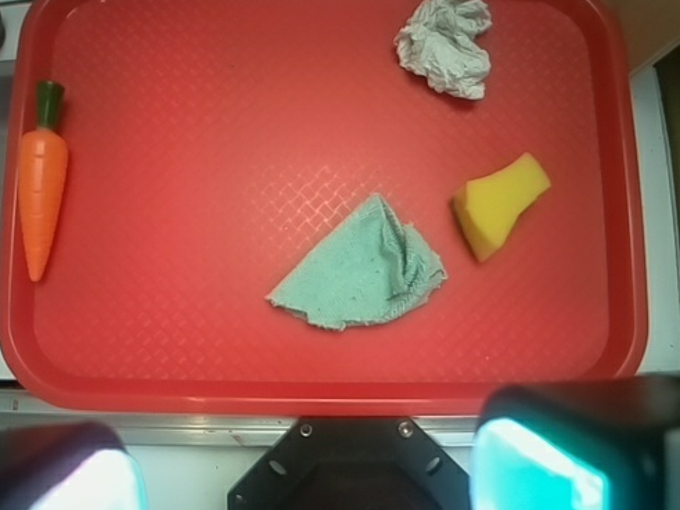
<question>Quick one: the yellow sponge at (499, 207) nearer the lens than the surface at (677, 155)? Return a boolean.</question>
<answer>true</answer>
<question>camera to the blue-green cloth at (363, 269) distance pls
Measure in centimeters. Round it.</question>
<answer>That's 29 centimeters.</answer>
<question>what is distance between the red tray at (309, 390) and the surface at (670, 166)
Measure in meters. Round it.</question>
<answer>I'd say 0.30 meters.</answer>
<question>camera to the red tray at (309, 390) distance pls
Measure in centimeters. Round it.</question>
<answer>Roughly 27 centimeters.</answer>
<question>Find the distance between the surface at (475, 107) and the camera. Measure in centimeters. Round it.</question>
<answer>Looks like 32 centimeters.</answer>
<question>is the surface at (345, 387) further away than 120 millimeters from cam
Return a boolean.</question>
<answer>true</answer>
